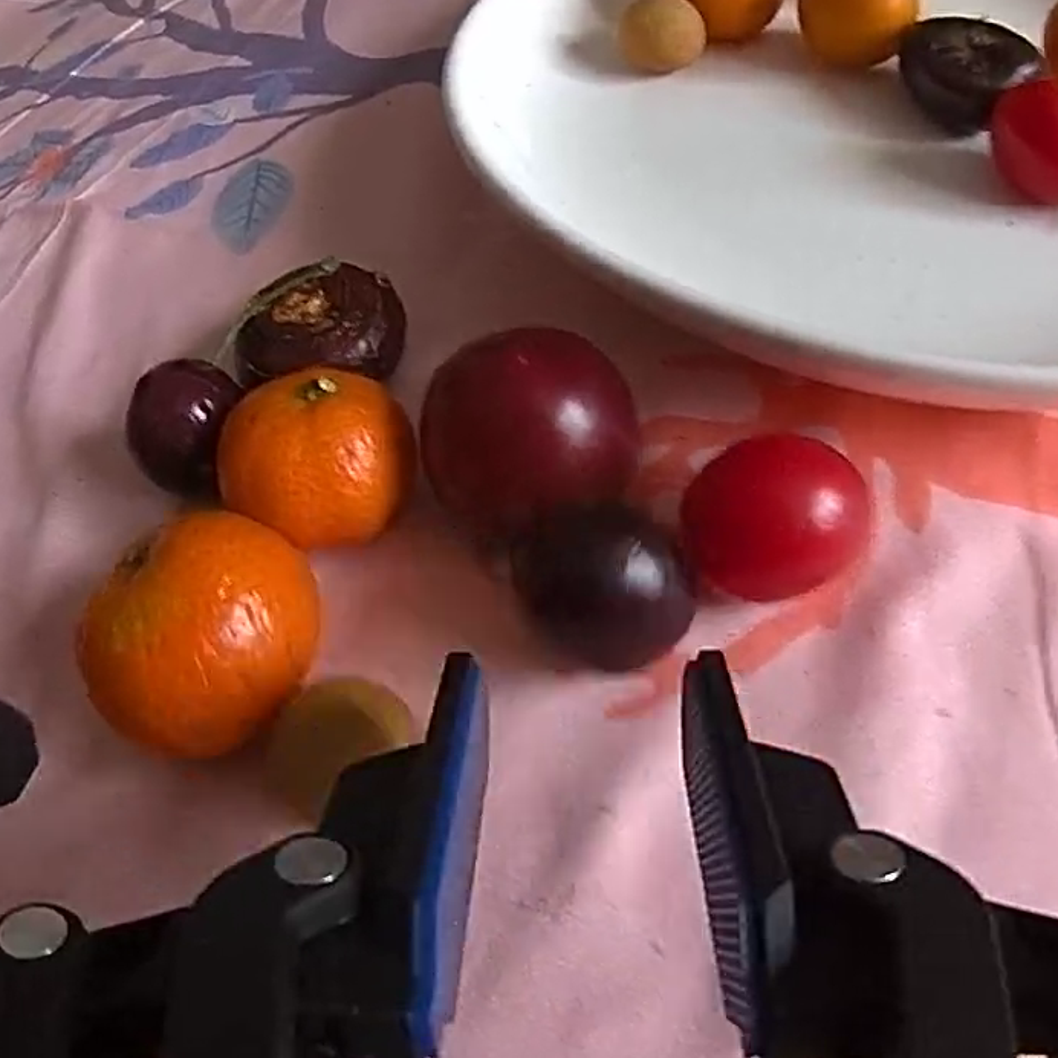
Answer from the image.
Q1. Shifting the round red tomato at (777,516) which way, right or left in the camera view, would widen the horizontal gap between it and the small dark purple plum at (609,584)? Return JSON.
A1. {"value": "right"}

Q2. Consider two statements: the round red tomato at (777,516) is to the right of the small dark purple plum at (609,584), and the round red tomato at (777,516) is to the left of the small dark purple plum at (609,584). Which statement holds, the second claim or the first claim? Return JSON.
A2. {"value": "the first claim"}

